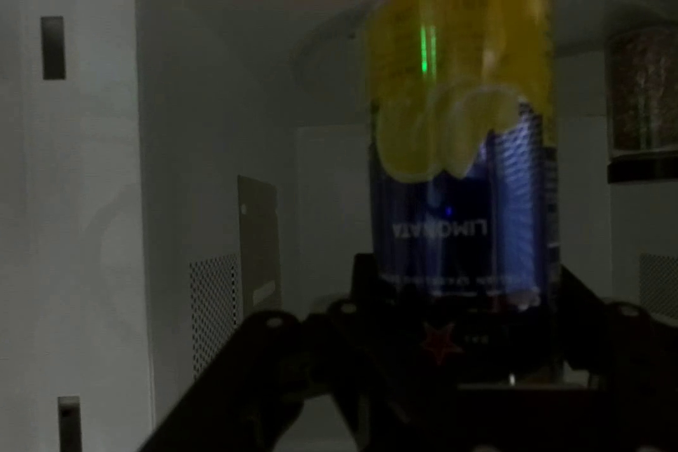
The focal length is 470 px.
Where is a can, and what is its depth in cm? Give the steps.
Position in the image: (459, 51)
Opposite edges: (369, 158), (555, 153)
Size in the image = √((555 − 369)² + (158 − 153)²) = 186 px
True size ≈ 5.4 cm
Distance from the camera = focal length × true size ÷ size in the image = 470 × 5.4 ÷ 186 = 13.6 cm
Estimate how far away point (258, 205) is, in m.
0.359
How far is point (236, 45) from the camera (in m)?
0.283
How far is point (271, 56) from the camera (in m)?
0.305
